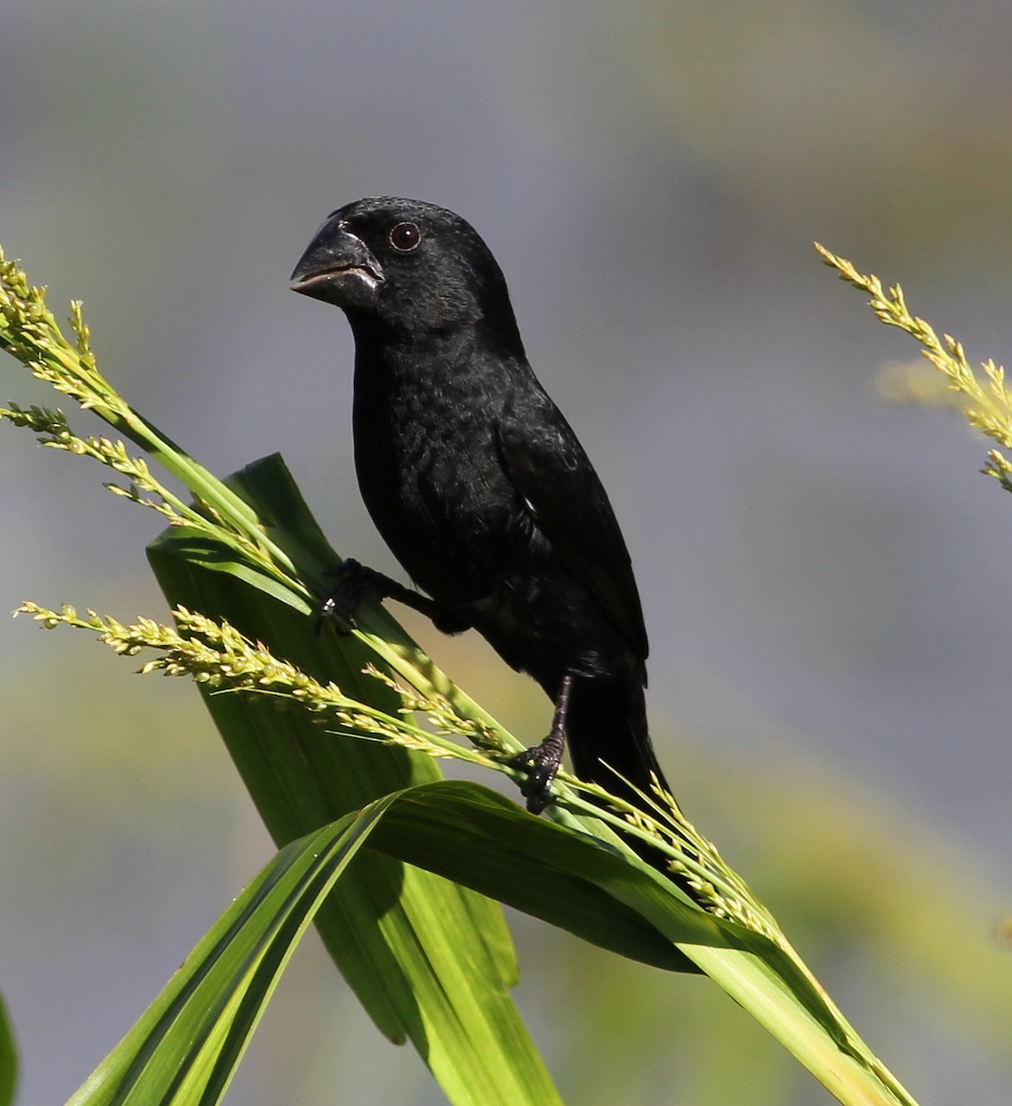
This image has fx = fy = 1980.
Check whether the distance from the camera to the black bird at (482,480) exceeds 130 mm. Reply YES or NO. YES
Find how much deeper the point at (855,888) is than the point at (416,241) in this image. 131 mm.
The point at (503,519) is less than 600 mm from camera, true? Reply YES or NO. YES
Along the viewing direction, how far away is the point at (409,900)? I'd estimate 263 mm.
